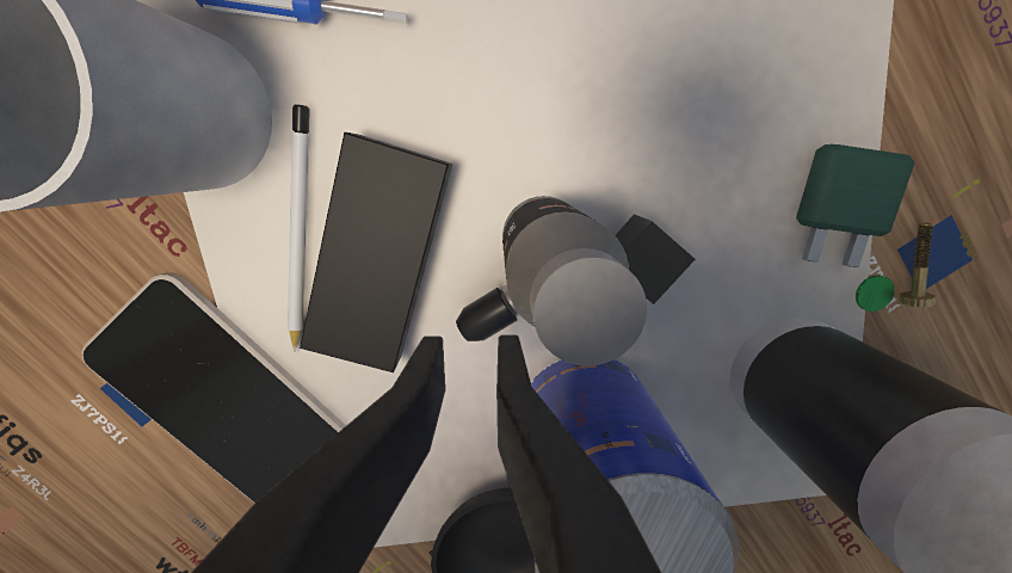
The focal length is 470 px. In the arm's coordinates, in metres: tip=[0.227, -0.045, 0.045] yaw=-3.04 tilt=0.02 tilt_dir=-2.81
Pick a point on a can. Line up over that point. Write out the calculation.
Can: at (642, 464)
Where the gripper would land: (482, 268)
Gap right in the picture ~ 0.057 m
Gap up in the picture ~ -0.049 m
Picture right, in the arm's axes = (cos(yaw), sin(yaw)) = (cos(-3.04), sin(-3.04)) = (-0.995, -0.101)
Picture up, in the arm's axes = (-sin(yaw), cos(yaw)) = (0.101, -0.995)
Move = gap right * picture right + gap up * picture up = 0.057 * (-0.995, -0.101) + (-0.049) * (0.101, -0.995) = (-0.062, 0.043) m
Target = tip + move = (0.227, -0.045) + (-0.062, 0.043) = (0.165, -0.002) m
Distance to move = sqrt((-0.062)**2 + 0.043**2) = 0.075 m
Lined up to begin with (within 0.02 m)? 0.075 >= 0.02, so no
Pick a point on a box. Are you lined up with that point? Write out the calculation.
Box: at (374, 251)
Where the gripper would land: (482, 268)
Gap right in the picture ~ -0.050 m
Gap up in the picture ~ 0.014 m
Picture right, in the arm's axes = (cos(yaw), sin(yaw)) = (cos(-3.04), sin(-3.04)) = (-0.995, -0.101)
Picture up, in the arm's axes = (-sin(yaw), cos(yaw)) = (0.101, -0.995)
Move = gap right * picture right + gap up * picture up = -0.050 * (-0.995, -0.101) + 0.014 * (0.101, -0.995) = (0.051, -0.009) m
Target = tip + move = (0.227, -0.045) + (0.051, -0.009) = (0.278, -0.054) m
Distance to move = sqrt(0.051**2 + (-0.009)**2) = 0.052 m
Lined up (within 0.02 m)? 0.052 >= 0.02, so no
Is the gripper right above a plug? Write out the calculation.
Plug: at (487, 315)
Where the gripper would land: (482, 268)
Gap right in the picture ~ 0.003 m
Gap up in the picture ~ -0.020 m
Picture right, in the arm's axes = (cos(yaw), sin(yaw)) = (cos(-3.04), sin(-3.04)) = (-0.995, -0.101)
Picture up, in the arm's axes = (-sin(yaw), cos(yaw)) = (0.101, -0.995)
Move = gap right * picture right + gap up * picture up = 0.003 * (-0.995, -0.101) + (-0.020) * (0.101, -0.995) = (-0.005, 0.020) m
Target = tip + move = (0.227, -0.045) + (-0.005, 0.020) = (0.222, -0.025) m
Distance to move = sqrt((-0.005)**2 + 0.020**2) = 0.021 m
Lined up (within 0.02 m)? 0.021 >= 0.02, so no
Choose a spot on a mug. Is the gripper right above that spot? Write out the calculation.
Mug: at (133, 99)
Where the gripper would land: (482, 268)
Gap right in the picture ~ -0.099 m
Gap up in the picture ~ 0.073 m
Picture right, in the arm's axes = (cos(yaw), sin(yaw)) = (cos(-3.04), sin(-3.04)) = (-0.995, -0.101)
Picture up, in the arm's axes = (-sin(yaw), cos(yaw)) = (0.101, -0.995)
Move = gap right * picture right + gap up * picture up = -0.099 * (-0.995, -0.101) + 0.073 * (0.101, -0.995) = (0.106, -0.063) m
Target = tip + move = (0.227, -0.045) + (0.106, -0.063) = (0.333, -0.108) m
Distance to move = sqrt(0.106**2 + (-0.063)**2) = 0.123 m
Lined up (within 0.02 m)? 0.123 >= 0.02, so no
